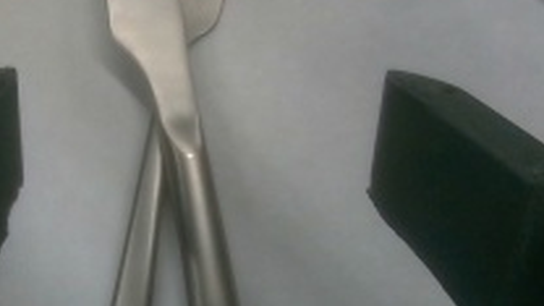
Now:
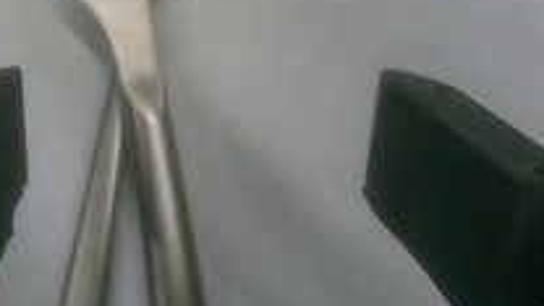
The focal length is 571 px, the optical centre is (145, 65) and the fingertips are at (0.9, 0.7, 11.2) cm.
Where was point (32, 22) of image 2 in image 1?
[74, 66]
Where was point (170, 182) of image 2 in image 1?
[208, 214]
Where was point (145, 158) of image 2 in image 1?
[184, 191]
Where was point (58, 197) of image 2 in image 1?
[103, 229]
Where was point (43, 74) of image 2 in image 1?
[85, 113]
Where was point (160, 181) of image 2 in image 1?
[198, 212]
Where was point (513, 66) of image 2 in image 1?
[529, 105]
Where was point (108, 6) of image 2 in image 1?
[148, 52]
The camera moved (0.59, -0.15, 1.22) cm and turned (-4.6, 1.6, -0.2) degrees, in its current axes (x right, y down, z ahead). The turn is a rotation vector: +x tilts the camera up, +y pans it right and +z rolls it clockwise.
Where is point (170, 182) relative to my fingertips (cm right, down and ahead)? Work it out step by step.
Same point in image 1: (208, 214)
Lens distortion: small
With the camera's turn undone = (208, 214) rotated by (4.6, -1.6, 0.2) degrees = (191, 166)
Parallax in x = 191 - 170 = 21 px
Pixels from centre = 191 - 145 = 46 px
Depth = (focal length * move right - pixels from centre * move ahead) / parallax = (571 * 0.59 - 46 * 1.22) / 21 = (336.89 - 56.12) / 21 = 280.77 / 21 = 13.4 cm
Right of the camera = (x - centre x) * depth / focal length = (170 - 145) * 13.4 / 571 = 0.6 cm
Down from the camera = (y - centre y) * depth / focal length = (182 - 65) * 13.4 / 571 = 2.7 cm
From the fingertips = (right, down, depth) - fingertips = (0.6, 2.7, 13.4) - (0.9, 0.7, 11.2) = (-0.3, 2.0, 2.2) cm
Between the fingers? no
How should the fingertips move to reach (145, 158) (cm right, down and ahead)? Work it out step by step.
Same point in image 1: (184, 191)
Lens distortion: small
With the camera's turn undone = (184, 191) rotated by (4.6, -1.6, 0.2) degrees = (167, 144)
Parallax in x = 167 - 145 = 22 px
Pixels from centre = 167 - 145 = 22 px
Depth = (focal length * move right - pixels from centre * move ahead) / parallax = (571 * 0.59 - 22 * 1.22) / 22 = (336.89 - 26.84) / 22 = 310.05 / 22 = 14.1 cm
Right of the camera = (x - centre x) * depth / focal length = (145 - 145) * 14.1 / 571 = 0.0 cm
Down from the camera = (y - centre y) * depth / focal length = (158 - 65) * 14.1 / 571 = 2.3 cm
From the fingertips = (right, down, depth) - fingertips = (0.0, 2.3, 14.1) - (0.9, 0.7, 11.2) = (-0.9, 1.6, 2.9) cm
Between the fingers? no
